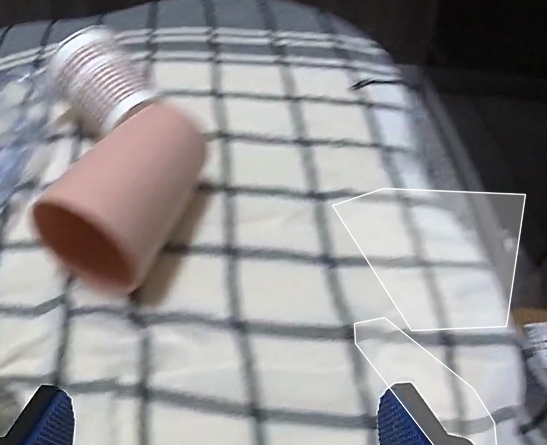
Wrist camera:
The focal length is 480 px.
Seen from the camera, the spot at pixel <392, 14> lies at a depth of 0.99 m.
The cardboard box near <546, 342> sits 0.50 m from the camera.
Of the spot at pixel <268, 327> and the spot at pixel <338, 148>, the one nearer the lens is the spot at pixel <268, 327>.
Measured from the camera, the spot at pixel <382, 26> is 1.02 m away.
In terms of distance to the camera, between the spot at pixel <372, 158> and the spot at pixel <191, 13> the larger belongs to the spot at pixel <191, 13>.
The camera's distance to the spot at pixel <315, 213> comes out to 0.31 m.
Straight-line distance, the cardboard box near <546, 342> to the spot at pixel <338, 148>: 0.38 m.
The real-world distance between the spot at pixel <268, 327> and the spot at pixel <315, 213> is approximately 0.09 m.
